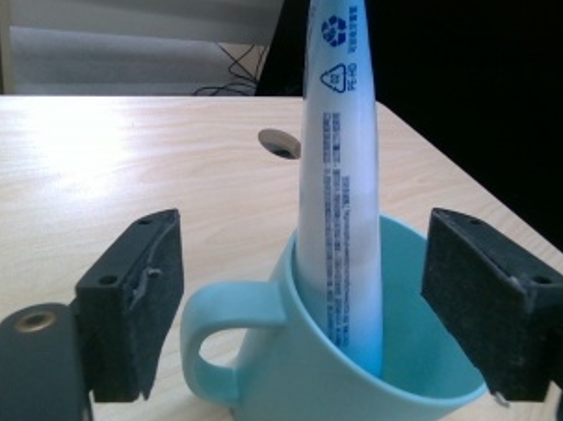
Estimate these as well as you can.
Query: In terms of distance to the camera, which is greater: the teal mug at pixel 337,379 or the surface at 235,114? Reply in plain English.
Result: Farther: the surface at 235,114
Query: Compare the surface at 132,243 with the surface at 248,410: which one is closer to the camera? Reply in plain English.
Result: It looks like the surface at 132,243 is nearer.
Query: how far away is the surface at 80,256 from the camera in this shot
Reply in plain English.
Result: Close to 225 millimetres.
Query: is the surface at 482,253 nearer to camera compared to the surface at 8,56
Result: yep
Query: Where along the depth axis is the surface at 461,147, counting from the camera? Reply in plain English.
Result: Somewhere near 1039 millimetres.
